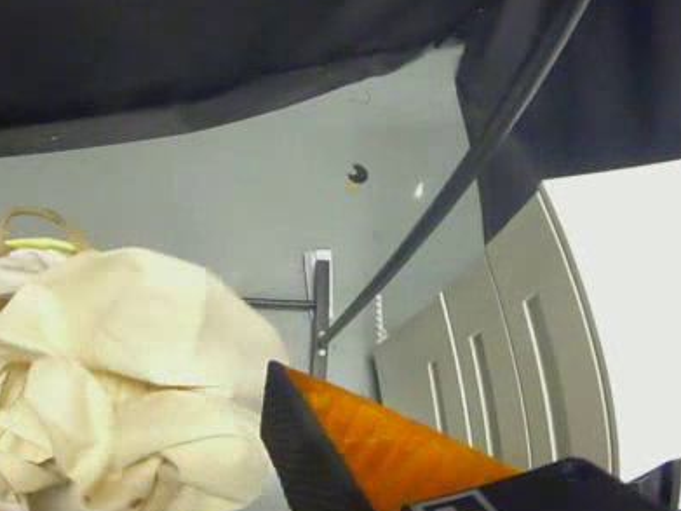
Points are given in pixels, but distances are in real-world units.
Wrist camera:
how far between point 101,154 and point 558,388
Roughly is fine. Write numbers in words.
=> one thousand fifty millimetres
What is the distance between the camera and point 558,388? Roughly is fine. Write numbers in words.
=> four hundred seventy-eight millimetres
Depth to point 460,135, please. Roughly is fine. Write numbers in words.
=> one thousand three hundred twenty-one millimetres
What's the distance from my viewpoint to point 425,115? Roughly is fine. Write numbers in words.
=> one thousand three hundred sixteen millimetres
